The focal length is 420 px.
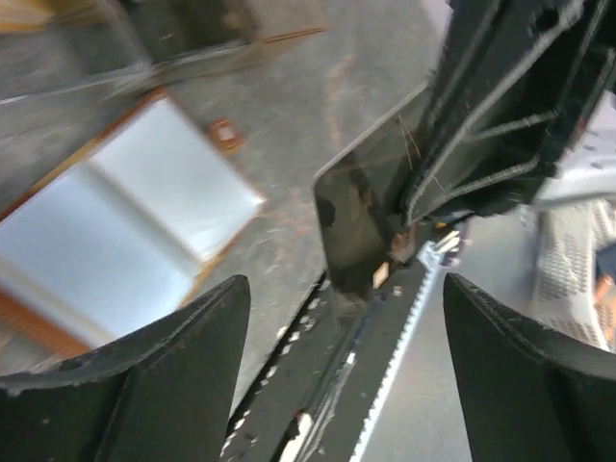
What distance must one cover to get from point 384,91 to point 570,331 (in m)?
0.487

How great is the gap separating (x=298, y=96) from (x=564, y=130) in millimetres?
256

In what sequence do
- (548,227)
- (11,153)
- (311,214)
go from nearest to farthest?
1. (11,153)
2. (311,214)
3. (548,227)

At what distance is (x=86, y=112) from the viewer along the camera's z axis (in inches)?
10.04

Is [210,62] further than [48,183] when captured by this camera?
Yes

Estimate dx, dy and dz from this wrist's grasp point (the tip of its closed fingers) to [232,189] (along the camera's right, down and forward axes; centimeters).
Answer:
(-6.3, -4.7, 13.3)

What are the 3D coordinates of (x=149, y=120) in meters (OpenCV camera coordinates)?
(-0.094, -0.066, 0.260)

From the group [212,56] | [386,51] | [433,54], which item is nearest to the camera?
[212,56]

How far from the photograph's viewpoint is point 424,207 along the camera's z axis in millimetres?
149

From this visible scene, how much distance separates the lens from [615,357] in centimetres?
7.3

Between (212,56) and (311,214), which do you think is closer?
(212,56)

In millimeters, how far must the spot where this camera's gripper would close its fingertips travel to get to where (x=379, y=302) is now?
266

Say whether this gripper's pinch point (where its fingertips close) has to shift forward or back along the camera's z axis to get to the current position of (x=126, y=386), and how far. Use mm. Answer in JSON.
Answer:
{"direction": "back", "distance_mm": 78}

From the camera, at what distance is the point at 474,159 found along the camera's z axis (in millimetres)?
158

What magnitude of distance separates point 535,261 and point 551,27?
710 millimetres

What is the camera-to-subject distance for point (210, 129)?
0.279 m

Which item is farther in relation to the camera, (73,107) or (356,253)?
(73,107)

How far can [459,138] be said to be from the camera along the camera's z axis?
0.456 ft

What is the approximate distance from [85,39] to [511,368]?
0.942 ft

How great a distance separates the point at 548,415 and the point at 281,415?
0.891 ft

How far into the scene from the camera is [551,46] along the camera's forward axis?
14.8 cm

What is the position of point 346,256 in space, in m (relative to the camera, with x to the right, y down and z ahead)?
(0.013, 0.008, 0.135)

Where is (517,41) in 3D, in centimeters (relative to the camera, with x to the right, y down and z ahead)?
(7.0, -6.4, 13.3)

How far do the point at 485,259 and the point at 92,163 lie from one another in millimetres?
521

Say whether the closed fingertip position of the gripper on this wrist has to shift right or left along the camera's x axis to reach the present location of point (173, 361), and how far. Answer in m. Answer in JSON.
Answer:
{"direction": "left", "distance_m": 0.041}

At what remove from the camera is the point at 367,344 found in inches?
15.07

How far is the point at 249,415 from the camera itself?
0.294 meters
